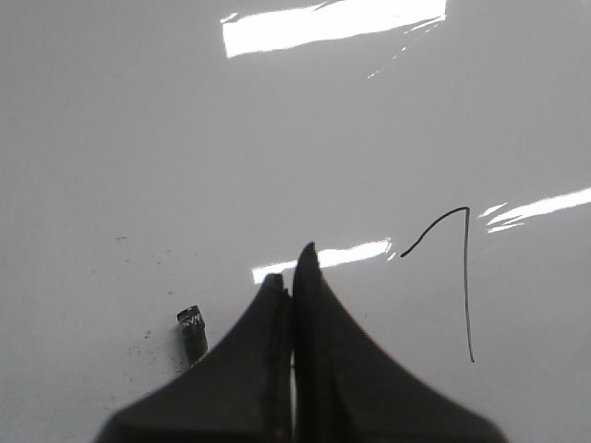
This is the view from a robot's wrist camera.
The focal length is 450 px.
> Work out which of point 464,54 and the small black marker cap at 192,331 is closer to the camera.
small black marker cap at 192,331
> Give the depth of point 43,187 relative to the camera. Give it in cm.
43
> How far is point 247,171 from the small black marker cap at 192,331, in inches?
6
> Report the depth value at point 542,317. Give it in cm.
47
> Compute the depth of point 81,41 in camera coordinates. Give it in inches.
18
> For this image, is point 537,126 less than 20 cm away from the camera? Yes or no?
no
